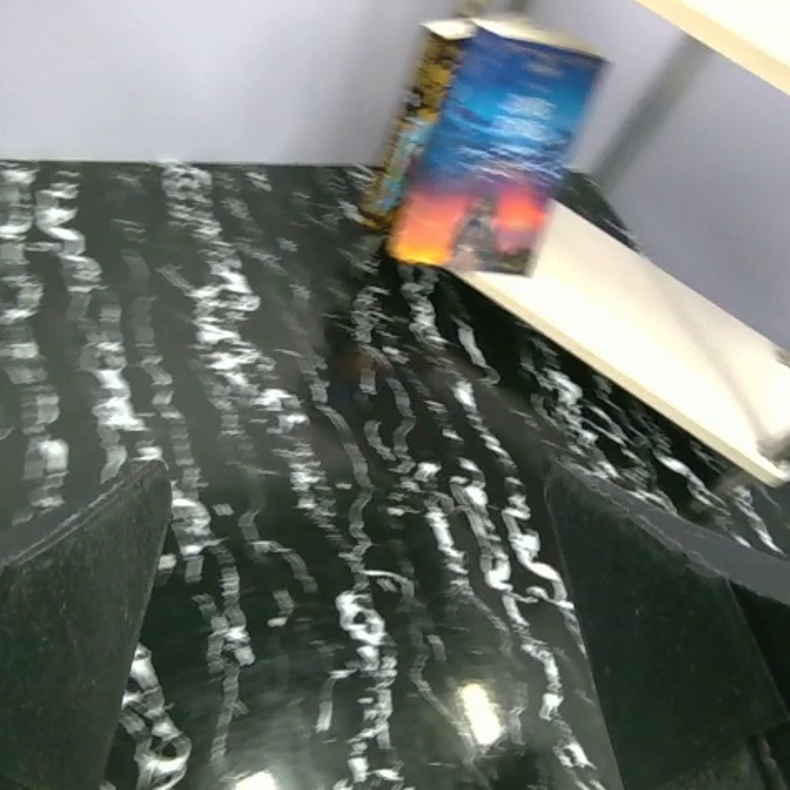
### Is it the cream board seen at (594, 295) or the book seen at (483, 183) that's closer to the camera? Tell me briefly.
The book is closer.

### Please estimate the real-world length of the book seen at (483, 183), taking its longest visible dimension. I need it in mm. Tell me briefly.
around 215 millimetres

